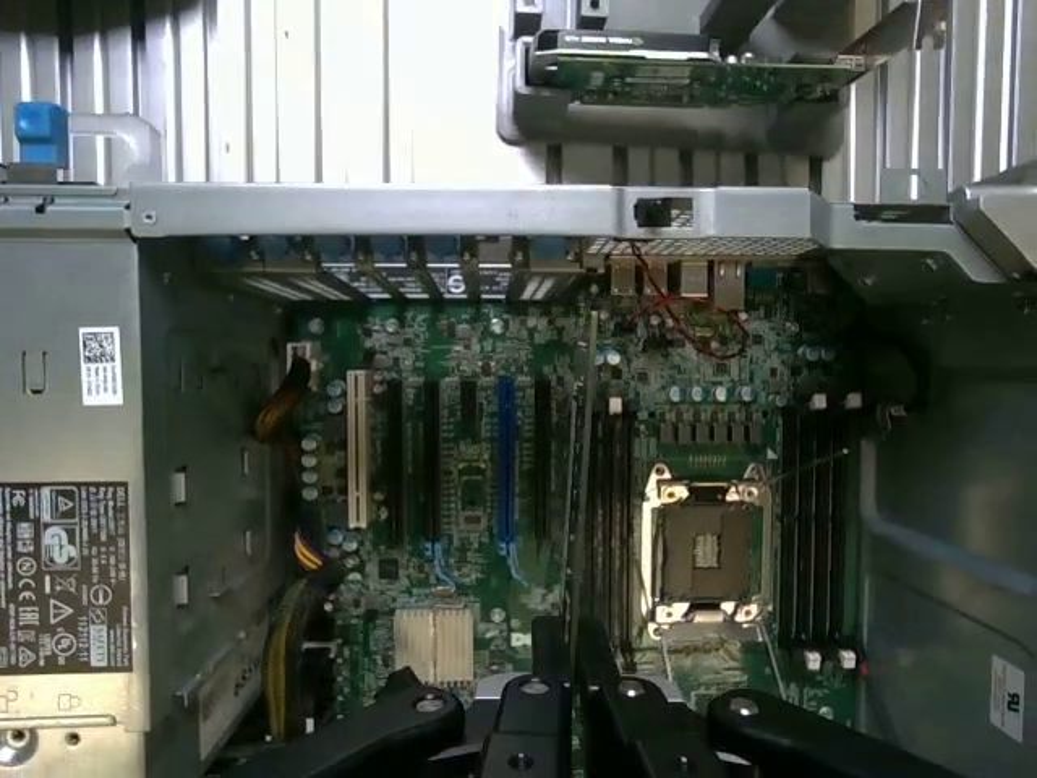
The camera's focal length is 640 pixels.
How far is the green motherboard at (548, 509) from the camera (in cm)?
36.8
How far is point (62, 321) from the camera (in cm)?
20.6
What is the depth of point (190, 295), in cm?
24.2
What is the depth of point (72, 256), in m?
0.205
